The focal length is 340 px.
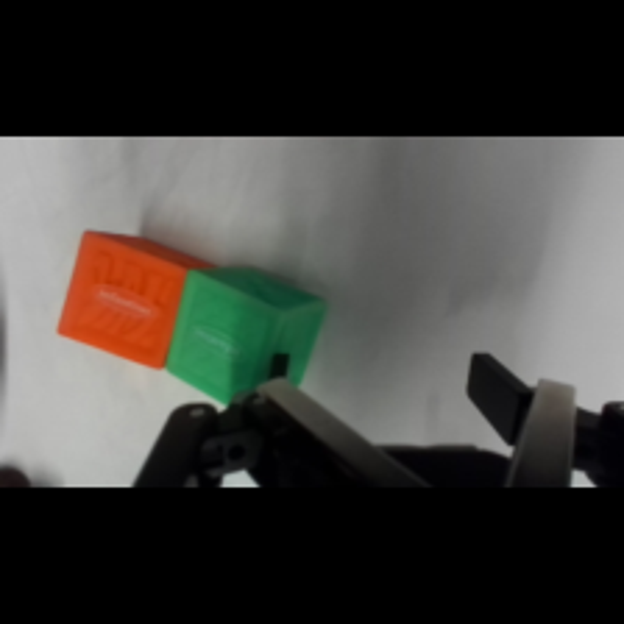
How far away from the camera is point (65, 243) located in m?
0.207

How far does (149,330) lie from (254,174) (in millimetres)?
108

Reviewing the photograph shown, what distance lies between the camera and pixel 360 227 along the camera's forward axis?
0.202m

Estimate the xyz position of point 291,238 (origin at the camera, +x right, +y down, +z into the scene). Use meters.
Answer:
(-0.013, -0.047, 0.204)

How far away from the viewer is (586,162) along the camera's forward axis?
0.641 feet

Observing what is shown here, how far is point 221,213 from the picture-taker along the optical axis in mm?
203

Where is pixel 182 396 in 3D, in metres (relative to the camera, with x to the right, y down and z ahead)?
(-0.085, 0.053, 0.219)

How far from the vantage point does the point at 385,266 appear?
20.5cm

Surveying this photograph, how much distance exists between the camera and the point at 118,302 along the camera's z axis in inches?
6.34

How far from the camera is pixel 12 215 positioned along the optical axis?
20.6 cm

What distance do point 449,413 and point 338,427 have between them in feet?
0.515

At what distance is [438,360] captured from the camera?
0.695 ft

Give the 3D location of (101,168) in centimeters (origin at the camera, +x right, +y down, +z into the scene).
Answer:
(-12.6, -8.8, 20.1)

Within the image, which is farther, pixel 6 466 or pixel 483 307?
pixel 6 466

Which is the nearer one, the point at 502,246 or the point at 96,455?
the point at 502,246

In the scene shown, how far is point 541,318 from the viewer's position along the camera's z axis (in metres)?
0.207

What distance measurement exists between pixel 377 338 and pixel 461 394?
0.065 meters

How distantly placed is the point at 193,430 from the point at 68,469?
7.93 inches

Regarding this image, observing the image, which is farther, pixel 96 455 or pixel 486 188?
pixel 96 455

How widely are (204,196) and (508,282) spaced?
0.626 ft

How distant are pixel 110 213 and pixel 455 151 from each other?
0.209 meters
